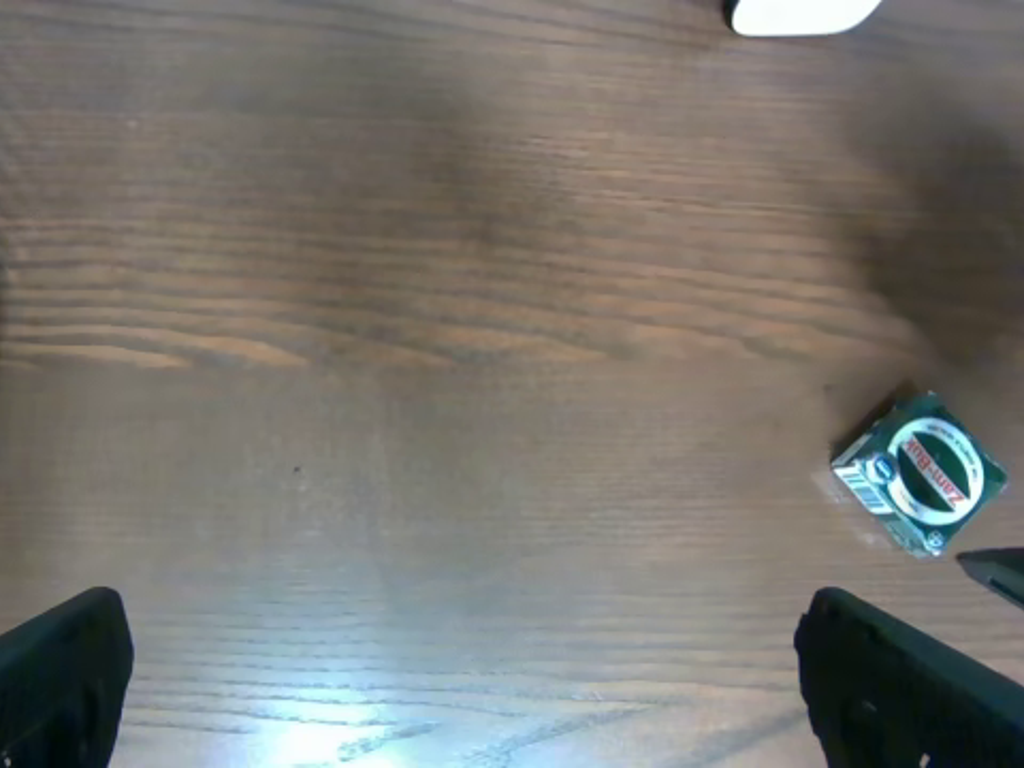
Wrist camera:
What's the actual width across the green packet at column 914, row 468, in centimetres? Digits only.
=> 6.8
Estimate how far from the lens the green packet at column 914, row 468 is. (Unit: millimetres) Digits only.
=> 363
